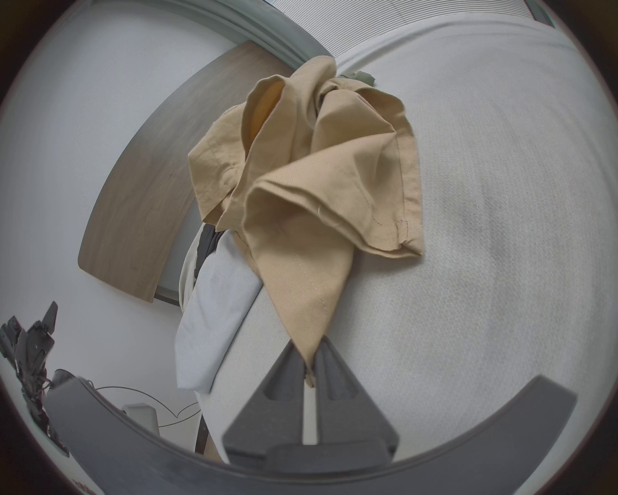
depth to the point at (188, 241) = 0.621 metres
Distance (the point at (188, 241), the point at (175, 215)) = 0.126 metres
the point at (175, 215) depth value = 0.556 metres
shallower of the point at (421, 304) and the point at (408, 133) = the point at (421, 304)
